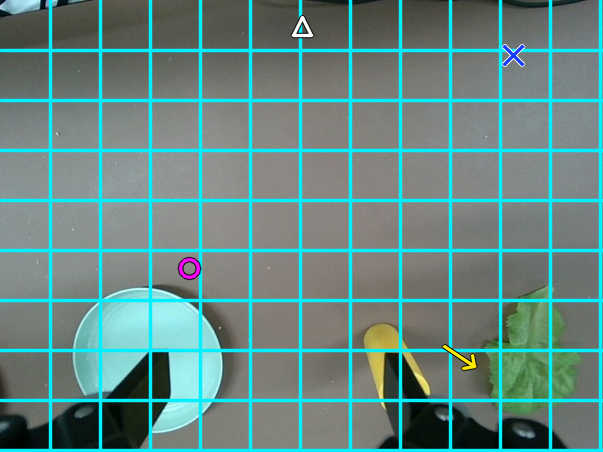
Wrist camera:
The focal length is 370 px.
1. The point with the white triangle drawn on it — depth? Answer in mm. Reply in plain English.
The depth of the point with the white triangle drawn on it is 444 mm.
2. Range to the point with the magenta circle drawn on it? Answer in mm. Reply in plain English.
The point with the magenta circle drawn on it lies at roughly 482 mm from the camera.
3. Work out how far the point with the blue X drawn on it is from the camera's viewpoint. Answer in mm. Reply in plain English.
The estimated depth of the point with the blue X drawn on it from the camera is 436 mm.
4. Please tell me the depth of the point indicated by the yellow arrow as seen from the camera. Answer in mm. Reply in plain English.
Seen from the camera, the point indicated by the yellow arrow lies at a depth of 480 mm.
